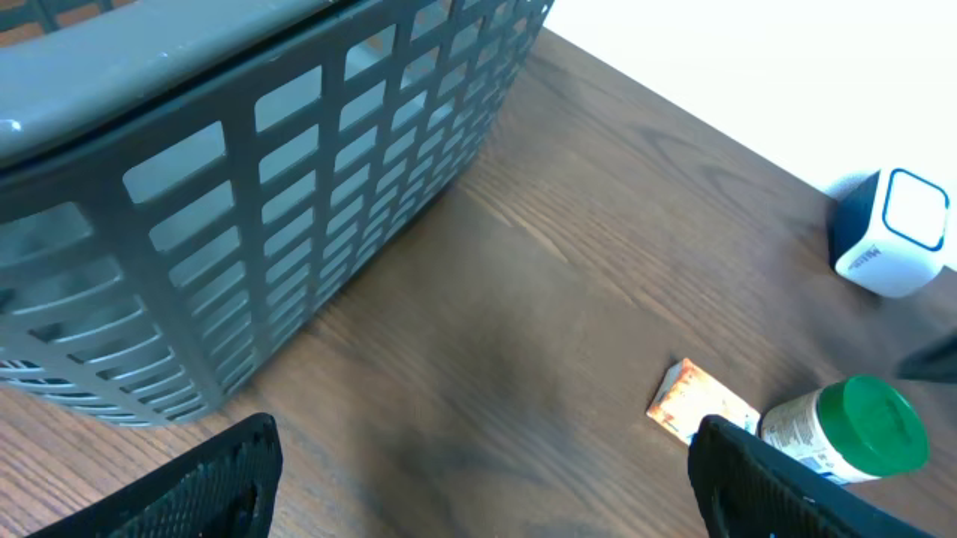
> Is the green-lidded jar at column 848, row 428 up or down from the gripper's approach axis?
down
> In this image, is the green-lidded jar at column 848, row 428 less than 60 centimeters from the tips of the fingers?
yep
